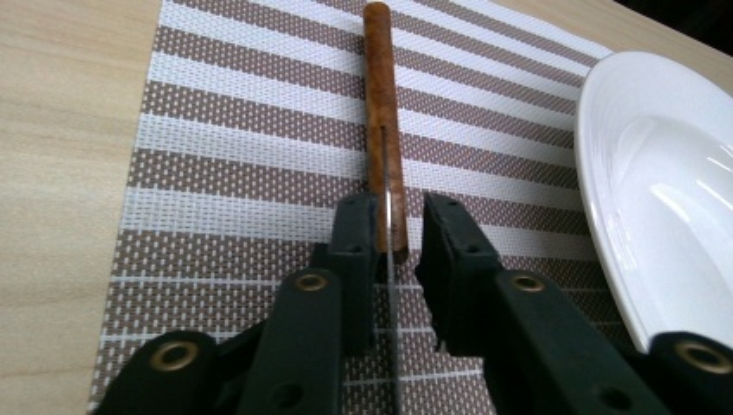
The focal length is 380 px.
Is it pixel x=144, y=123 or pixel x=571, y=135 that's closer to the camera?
pixel x=144, y=123
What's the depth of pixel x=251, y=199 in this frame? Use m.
~0.106m
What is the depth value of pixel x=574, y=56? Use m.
~0.225m
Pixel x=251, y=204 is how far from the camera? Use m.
~0.105m
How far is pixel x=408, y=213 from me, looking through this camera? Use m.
~0.115m
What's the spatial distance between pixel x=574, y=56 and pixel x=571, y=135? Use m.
~0.071m
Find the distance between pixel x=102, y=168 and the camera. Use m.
~0.094m
